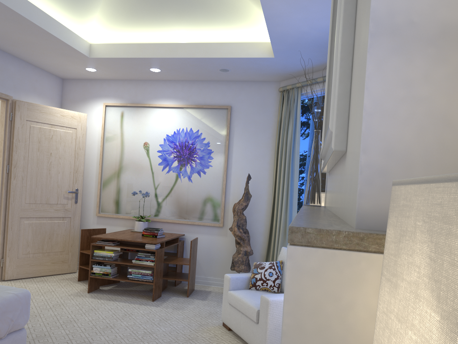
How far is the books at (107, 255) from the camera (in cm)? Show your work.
Endpoints: (93, 255), (118, 256)
Physical size ≈ 27.3 cm
Size in pixels = sqrt((118 - 93)^2 + (256 - 255)^2) = 25 px
Focal length ≈ 400 px
Distance from the camera = focal length * physical size / size in pixels = 400 * 27.3 / 25 = 436.8 cm
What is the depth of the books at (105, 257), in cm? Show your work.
Endpoints: (92, 257), (118, 257)
Physical size ≈ 27.7 cm
Size in pixels = 118 - 92 = 26 px
Distance from the camera = focal length * physical size / size in pixels = 400 * 27.7 / 26 = 426.2 cm
